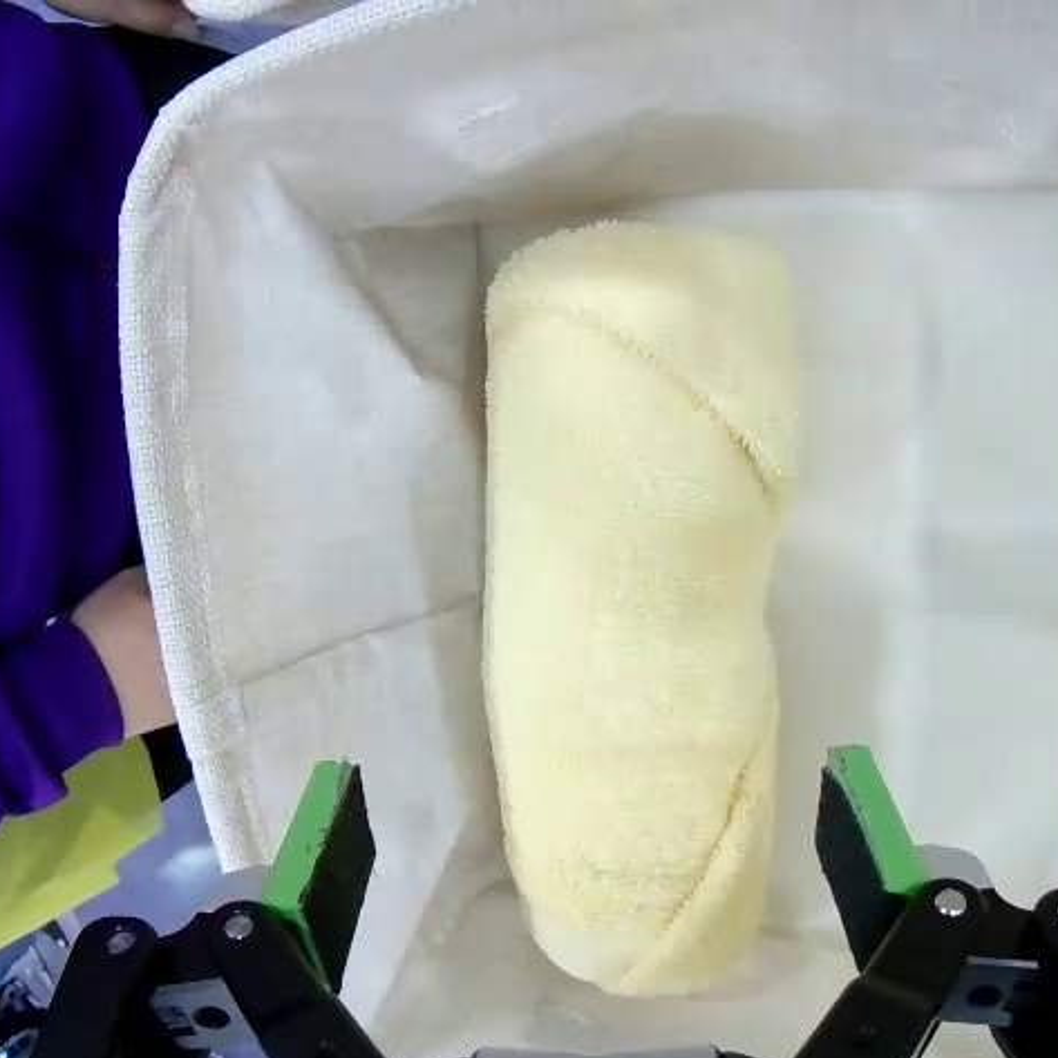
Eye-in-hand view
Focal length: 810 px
The estimated width of the pale yellow towel is 7.2 cm.
The depth of the pale yellow towel is 18.7 cm.
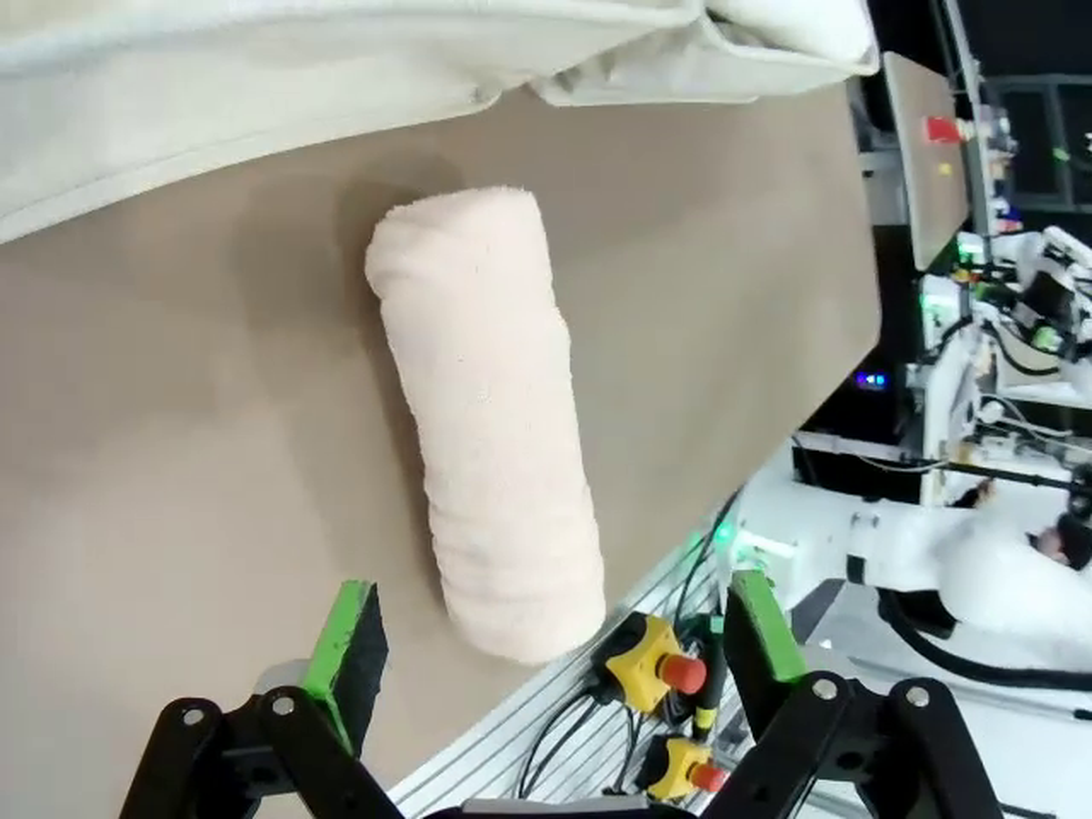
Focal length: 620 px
The estimated width of the cream towel is 6.6 cm.
The depth of the cream towel is 24.0 cm.
